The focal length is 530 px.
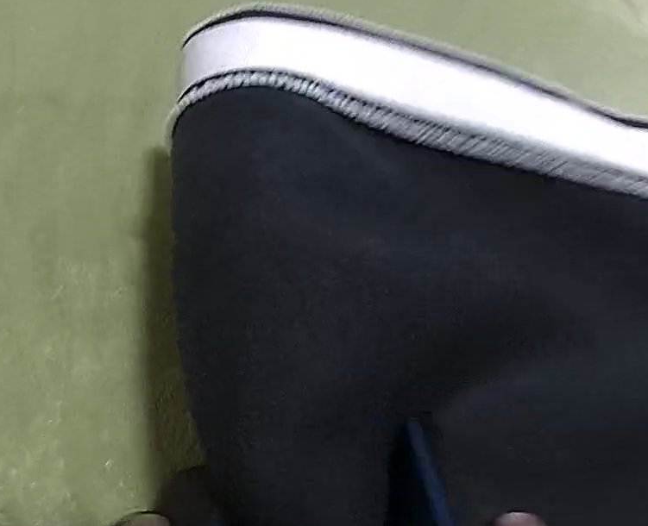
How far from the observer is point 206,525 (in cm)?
8.5

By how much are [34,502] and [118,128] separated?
15.4 centimetres

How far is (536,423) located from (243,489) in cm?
9.2

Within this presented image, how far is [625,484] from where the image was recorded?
0.468 ft

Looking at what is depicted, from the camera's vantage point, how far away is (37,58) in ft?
0.743

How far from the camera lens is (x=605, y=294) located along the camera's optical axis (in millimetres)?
170

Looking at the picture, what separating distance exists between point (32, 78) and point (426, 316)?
0.698ft

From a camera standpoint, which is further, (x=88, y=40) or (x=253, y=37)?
(x=88, y=40)

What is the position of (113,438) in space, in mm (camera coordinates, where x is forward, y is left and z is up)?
(145, 64, -52)

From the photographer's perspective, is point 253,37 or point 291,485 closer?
point 291,485

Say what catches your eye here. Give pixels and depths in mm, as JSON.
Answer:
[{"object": "black pants", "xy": [465, 314], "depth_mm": 145}]

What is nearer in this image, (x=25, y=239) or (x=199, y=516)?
(x=199, y=516)

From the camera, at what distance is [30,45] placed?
9.06 inches

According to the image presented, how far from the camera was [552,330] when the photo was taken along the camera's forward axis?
0.513 ft

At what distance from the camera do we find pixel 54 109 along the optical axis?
211mm

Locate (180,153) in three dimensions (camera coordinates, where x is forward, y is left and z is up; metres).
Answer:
(0.154, 0.043, 0.033)

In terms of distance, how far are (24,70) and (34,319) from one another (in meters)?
0.139

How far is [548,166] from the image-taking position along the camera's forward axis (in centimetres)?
17.3
